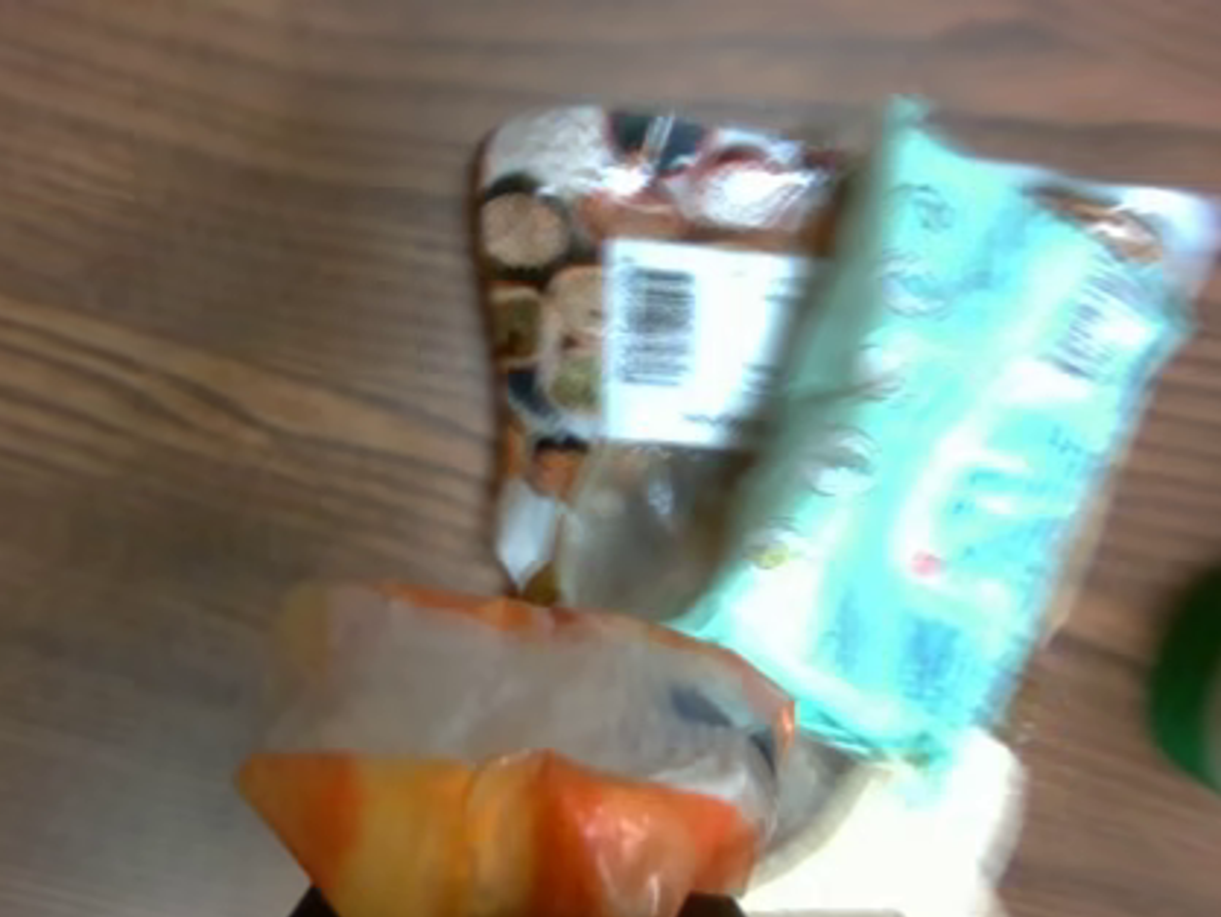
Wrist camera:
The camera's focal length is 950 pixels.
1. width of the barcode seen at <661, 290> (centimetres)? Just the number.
1.4
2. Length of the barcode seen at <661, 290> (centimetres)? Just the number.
2.2
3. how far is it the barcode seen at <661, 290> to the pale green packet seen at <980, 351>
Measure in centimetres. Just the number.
6.0
